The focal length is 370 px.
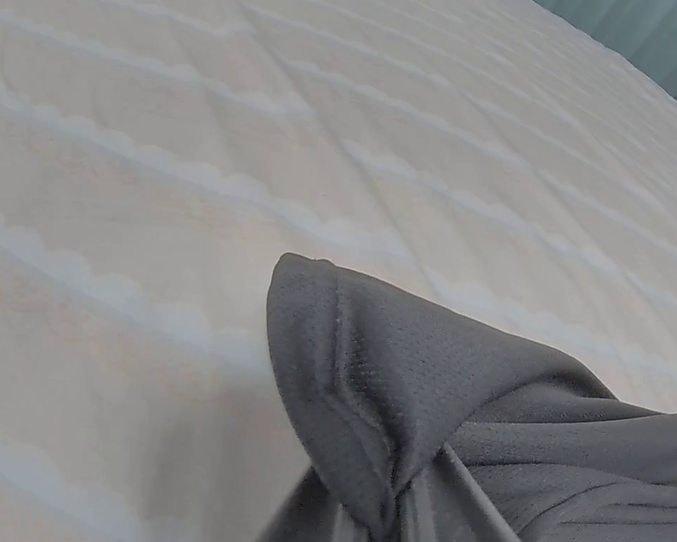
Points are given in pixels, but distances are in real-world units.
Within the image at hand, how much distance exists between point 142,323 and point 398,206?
0.489ft

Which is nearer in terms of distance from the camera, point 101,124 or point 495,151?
point 101,124

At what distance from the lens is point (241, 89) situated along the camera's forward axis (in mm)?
232

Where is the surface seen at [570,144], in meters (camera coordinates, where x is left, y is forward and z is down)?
(-0.255, 0.344, -0.138)

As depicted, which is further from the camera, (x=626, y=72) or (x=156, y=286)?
(x=626, y=72)

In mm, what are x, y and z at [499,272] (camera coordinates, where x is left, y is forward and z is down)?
(-98, 213, 2)

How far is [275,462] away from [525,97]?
0.44m

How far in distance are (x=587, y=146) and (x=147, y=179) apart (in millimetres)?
439

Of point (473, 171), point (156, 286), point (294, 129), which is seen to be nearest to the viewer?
point (156, 286)

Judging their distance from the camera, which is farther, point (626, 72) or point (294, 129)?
point (626, 72)

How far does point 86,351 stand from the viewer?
132 mm

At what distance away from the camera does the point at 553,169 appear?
0.985 ft

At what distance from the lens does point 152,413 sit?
129mm

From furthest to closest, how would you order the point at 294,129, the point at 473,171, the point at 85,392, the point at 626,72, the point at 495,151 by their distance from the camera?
1. the point at 626,72
2. the point at 495,151
3. the point at 473,171
4. the point at 294,129
5. the point at 85,392

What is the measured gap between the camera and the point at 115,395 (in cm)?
12.8

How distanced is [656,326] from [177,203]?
0.35 meters

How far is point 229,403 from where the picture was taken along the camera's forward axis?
0.14m

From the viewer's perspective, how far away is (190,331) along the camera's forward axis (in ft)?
0.49

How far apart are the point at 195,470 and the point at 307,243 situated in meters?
0.11

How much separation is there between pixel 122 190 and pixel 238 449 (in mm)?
133

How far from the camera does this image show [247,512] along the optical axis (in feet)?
0.40

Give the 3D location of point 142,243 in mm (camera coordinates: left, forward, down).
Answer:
(91, 162, -11)

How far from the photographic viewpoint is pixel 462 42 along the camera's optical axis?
1.326 ft
